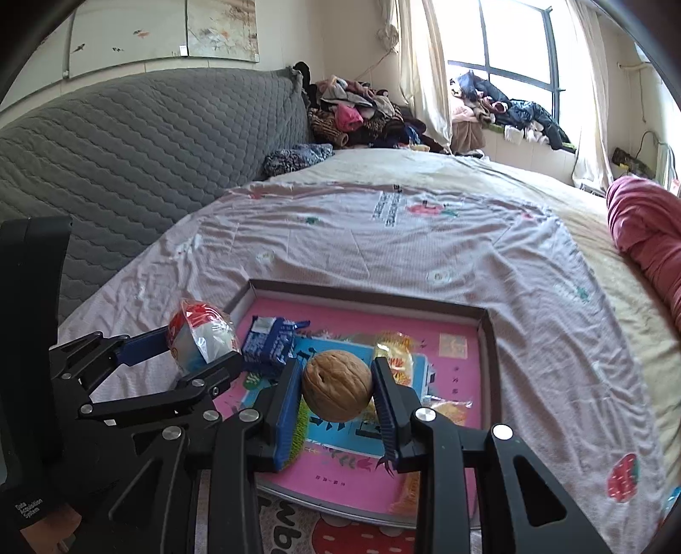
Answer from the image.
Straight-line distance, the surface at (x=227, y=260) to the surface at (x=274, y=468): 42.9 cm.
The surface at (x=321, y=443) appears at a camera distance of 20.0 cm.
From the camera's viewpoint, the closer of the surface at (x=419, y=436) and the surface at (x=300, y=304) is the surface at (x=419, y=436).
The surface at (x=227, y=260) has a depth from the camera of 43.5 cm.
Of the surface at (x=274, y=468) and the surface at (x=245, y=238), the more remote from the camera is the surface at (x=245, y=238).
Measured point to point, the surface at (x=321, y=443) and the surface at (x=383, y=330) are 14.2 cm apart.
